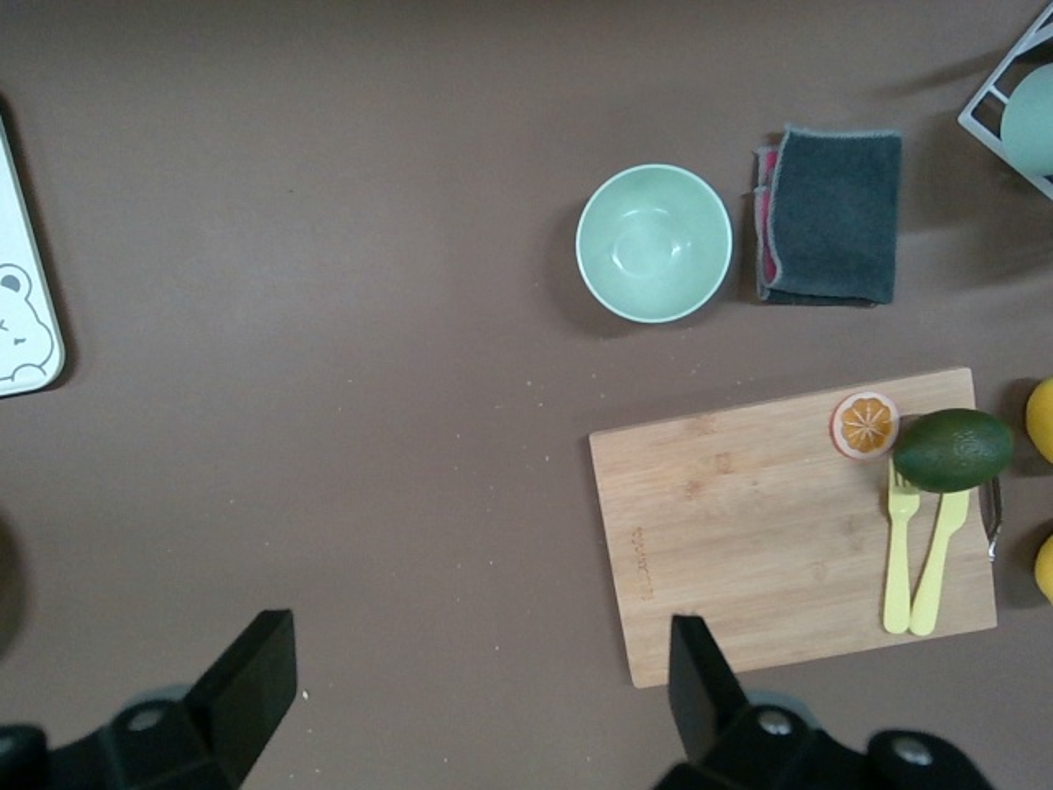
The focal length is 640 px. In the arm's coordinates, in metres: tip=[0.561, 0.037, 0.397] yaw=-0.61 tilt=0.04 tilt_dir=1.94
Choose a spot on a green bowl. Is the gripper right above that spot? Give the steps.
Green bowl: at (655, 226)
Going straight down, the gripper lands at: (530, 423)
Gap right in the image ≈ 0.106 m
Gap up in the image ≈ 0.166 m
Image right, in the arm's axes = (cos(yaw), sin(yaw)) = (cos(-0.61), sin(-0.61)) = (0.820, -0.573)
Image up, in the arm's axes = (-sin(yaw), cos(yaw)) = (0.573, 0.820)
Move = gap right · image right + gap up · image up = 0.106 · (0.820, -0.573) + 0.166 · (0.573, 0.820) = (0.182, 0.075) m
Target = tip + move = (0.561, 0.037) + (0.182, 0.075) = (0.743, 0.112) m
Length of the move = √(0.182² + 0.075²) = 0.197 m
Lined up (within 0.02 m)? 0.197 ≥ 0.02, so no
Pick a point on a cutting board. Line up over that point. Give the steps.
Cutting board: at (744, 525)
Going straight down, the gripper lands at: (530, 423)
Gap right in the image ≈ 0.186 m
Gap up in the image ≈ -0.090 m
Image right, in the arm's axes = (cos(yaw), sin(yaw)) = (cos(-0.61), sin(-0.61)) = (0.820, -0.573)
Image up, in the arm's axes = (-sin(yaw), cos(yaw)) = (0.573, 0.820)
Move = gap right · image right + gap up · image up = 0.186 · (0.820, -0.573) + (-0.090) · (0.573, 0.820) = (0.101, -0.180) m
Target = tip + move = (0.561, 0.037) + (0.101, -0.180) = (0.662, -0.143) m
Length of the move = √(0.101² + (-0.180)²) = 0.206 m
Lined up to begin with (within 0.02 m)? 0.206 ≥ 0.02, so no
